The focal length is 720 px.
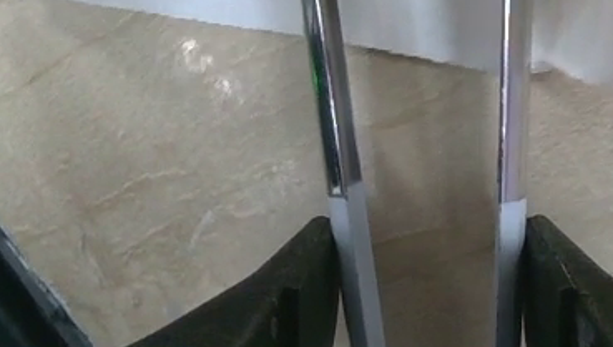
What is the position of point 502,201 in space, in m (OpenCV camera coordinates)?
(0.041, 0.006, 0.145)

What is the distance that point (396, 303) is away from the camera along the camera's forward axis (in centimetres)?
15.7

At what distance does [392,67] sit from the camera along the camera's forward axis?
15.1 centimetres

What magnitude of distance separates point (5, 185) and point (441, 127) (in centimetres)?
10.4

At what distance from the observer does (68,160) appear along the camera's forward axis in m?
0.18

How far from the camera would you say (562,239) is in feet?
0.40

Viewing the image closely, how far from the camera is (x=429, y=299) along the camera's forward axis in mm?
155

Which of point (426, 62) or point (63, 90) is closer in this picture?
point (426, 62)

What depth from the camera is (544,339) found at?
10.9 cm

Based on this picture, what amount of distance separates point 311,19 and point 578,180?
0.07 m

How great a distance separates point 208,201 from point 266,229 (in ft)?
0.05

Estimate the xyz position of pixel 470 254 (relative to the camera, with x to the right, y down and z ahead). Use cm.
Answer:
(3.5, 1.7, 15.1)

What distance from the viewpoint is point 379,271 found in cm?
15.7

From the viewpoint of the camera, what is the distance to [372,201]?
6.14 inches

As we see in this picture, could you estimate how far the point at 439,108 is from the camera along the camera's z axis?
149 mm

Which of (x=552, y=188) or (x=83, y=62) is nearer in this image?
(x=552, y=188)

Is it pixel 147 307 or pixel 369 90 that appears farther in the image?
pixel 147 307

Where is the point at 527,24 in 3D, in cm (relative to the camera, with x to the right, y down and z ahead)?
(4.5, -3.0, 14.0)

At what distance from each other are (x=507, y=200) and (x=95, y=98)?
96 millimetres

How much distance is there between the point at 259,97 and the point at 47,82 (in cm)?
5.1

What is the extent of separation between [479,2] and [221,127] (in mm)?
63
